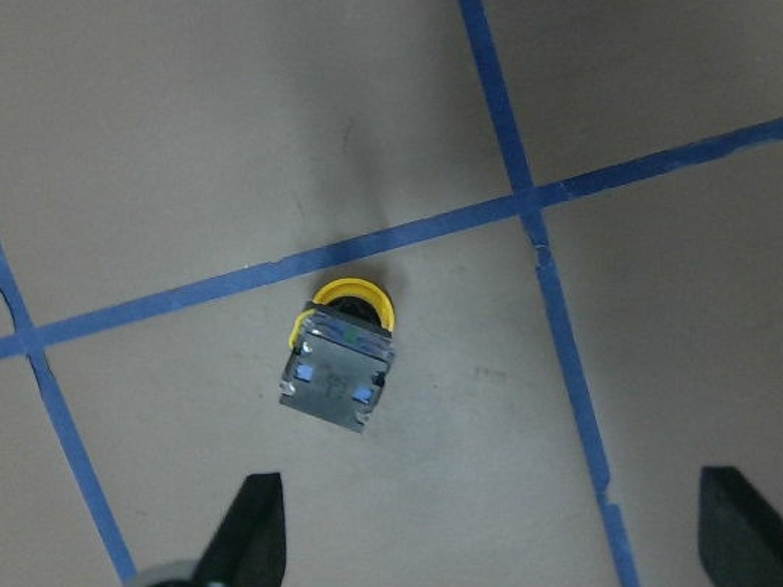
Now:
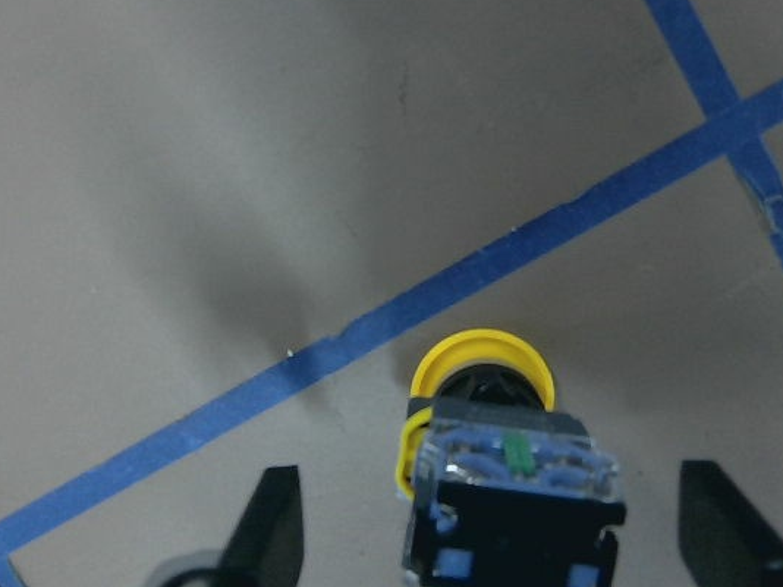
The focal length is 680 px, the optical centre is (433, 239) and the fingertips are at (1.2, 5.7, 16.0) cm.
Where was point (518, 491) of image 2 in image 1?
[339, 345]
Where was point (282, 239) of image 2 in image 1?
[257, 201]
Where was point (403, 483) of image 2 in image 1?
[292, 343]
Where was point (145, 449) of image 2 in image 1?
[146, 303]
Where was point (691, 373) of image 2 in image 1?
[475, 332]
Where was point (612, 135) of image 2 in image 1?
[458, 188]
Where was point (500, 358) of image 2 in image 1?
[365, 297]
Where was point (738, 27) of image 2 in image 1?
[540, 146]
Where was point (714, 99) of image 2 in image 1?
[519, 182]
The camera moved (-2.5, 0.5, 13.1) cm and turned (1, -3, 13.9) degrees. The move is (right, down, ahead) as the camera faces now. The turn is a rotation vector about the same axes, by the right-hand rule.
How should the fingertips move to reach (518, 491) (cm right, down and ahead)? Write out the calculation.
Same point in image 1: (339, 345)
Lens distortion: small
Without the rotation = (339, 345) rotated by (-1, 3, -13.9) degrees = (404, 372)
Shift in y = 372 - 491 = -119 px
Pixels from centre = 372 - 239 = 133 px
Depth = (focal length × move down - pixels from centre × move ahead) / shift = (680 × 0.5 - 133 × 13.1) / (-119) = (340 - 1742.3) / (-119) = -1402.3 / (-119) = 11.8 cm
Right of the camera = (x - centre x) × depth / focal length = (518 - 433) × 11.8 / 680 = 1.5 cm
Down from the camera = (y - centre y) × depth / focal length = (491 - 239) × 11.8 / 680 = 4.4 cm
From the fingertips = (right, down, depth) - fingertips = (1.5, 4.4, 11.8) - (1.2, 5.7, 16.0) = (0.3, -1.3, -4.2) cm
Between the fingers? no
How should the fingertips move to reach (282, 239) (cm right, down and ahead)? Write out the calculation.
Same point in image 1: (257, 201)
Lens distortion: small, but the shift is too small to rely on once the turn is undone
Depth by eye ≈ 18.1 cm
Right of the camera = (x - centre x) × depth / focal length = (282 - 433) × 18.1 / 680 = -4.0 cm
Down from the camera = (y - centre y) × depth / focal length = (239 - 239) × 18.1 / 680 = 0.0 cm
From the fingertips = (right, down, depth) - fingertips = (-4.0, 0.0, 18.1) - (1.2, 5.7, 16.0) = (-5.2, -5.7, 2.1) cm
Between the fingers? no
